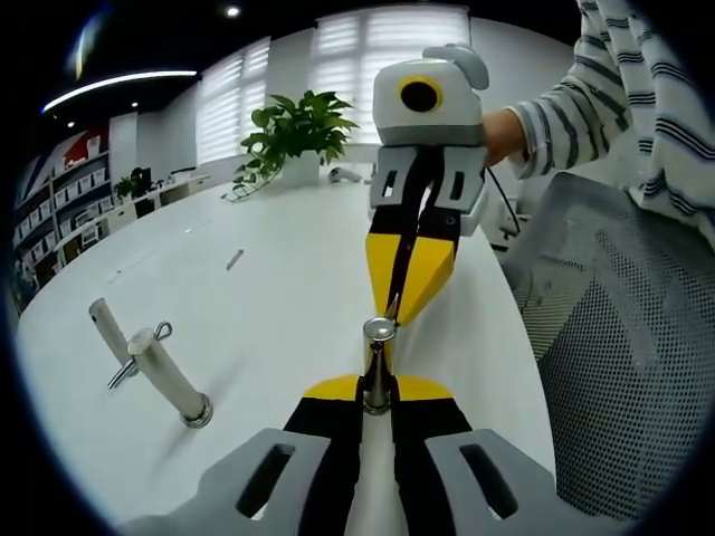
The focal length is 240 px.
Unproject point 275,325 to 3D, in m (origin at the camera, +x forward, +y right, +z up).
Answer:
(0.180, -0.081, -0.043)

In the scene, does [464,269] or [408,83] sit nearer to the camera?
[408,83]

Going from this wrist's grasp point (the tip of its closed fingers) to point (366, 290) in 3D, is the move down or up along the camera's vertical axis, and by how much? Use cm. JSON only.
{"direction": "up", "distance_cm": 4.1}

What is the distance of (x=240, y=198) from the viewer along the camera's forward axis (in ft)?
2.060

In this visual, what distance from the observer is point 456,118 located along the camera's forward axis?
0.123 meters

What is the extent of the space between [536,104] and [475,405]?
0.295 meters

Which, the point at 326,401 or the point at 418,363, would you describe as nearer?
the point at 326,401

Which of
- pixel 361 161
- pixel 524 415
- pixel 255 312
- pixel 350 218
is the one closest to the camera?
pixel 524 415

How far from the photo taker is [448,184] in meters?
0.135

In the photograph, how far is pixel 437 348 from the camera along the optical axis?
0.166 meters

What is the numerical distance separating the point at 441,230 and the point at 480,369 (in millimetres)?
102

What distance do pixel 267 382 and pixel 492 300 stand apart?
0.212 m

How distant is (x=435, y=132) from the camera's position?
0.138 meters

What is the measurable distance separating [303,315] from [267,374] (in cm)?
6.6

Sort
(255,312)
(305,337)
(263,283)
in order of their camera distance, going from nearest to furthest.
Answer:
(305,337)
(255,312)
(263,283)

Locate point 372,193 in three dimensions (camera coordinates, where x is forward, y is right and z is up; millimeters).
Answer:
(152, -1, 53)

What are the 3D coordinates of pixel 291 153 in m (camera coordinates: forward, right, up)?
(0.657, -0.264, 0.381)

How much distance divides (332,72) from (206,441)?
9.426 feet

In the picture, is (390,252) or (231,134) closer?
(390,252)

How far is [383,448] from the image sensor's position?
0.100m

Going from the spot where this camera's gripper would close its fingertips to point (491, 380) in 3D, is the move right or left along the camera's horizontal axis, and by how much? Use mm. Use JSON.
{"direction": "right", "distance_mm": 77}

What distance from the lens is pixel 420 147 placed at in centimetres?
15.5

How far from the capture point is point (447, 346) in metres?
0.167

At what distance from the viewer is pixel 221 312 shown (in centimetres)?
18.7

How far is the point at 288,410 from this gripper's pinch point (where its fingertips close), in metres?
0.058

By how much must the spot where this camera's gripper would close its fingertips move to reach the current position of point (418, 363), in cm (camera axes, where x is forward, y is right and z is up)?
(3.8, 2.7, -0.4)

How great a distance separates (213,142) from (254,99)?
0.993 m
